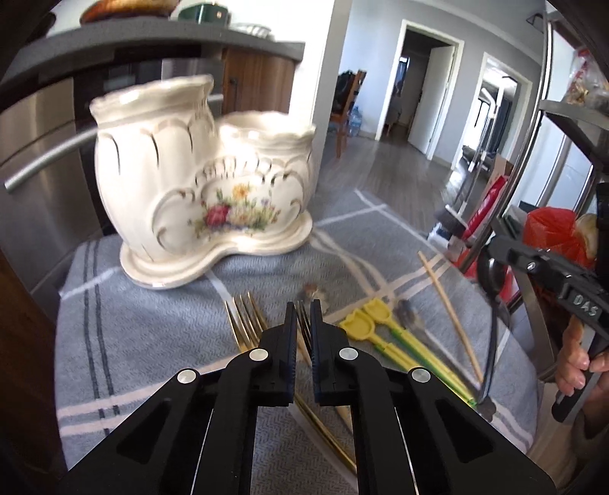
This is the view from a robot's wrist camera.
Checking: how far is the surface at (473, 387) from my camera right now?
roughly 13.6 centimetres
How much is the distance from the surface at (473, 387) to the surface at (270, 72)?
roughly 90.2 centimetres
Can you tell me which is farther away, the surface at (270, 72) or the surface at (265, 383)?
the surface at (270, 72)
